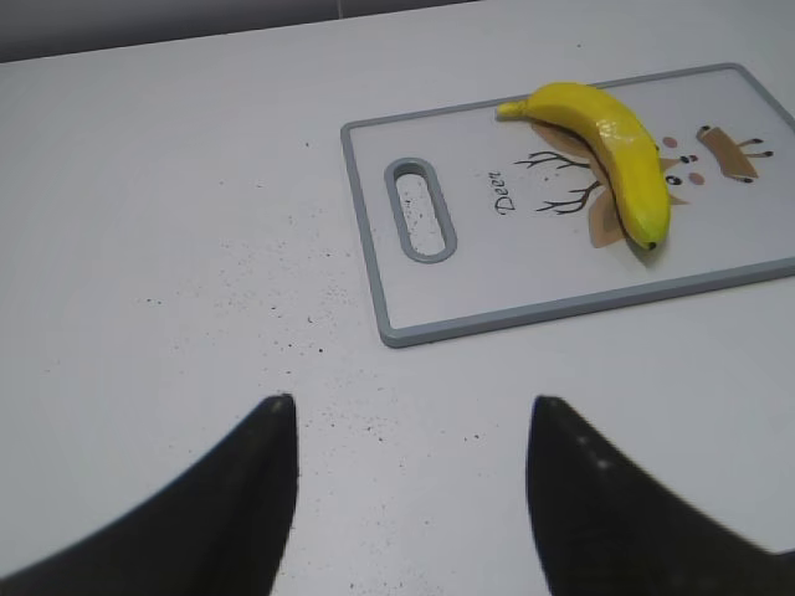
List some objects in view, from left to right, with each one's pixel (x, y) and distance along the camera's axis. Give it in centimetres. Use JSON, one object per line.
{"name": "white cutting board", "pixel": [537, 236], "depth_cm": 42.6}
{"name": "yellow banana", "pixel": [627, 153], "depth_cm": 42.6}

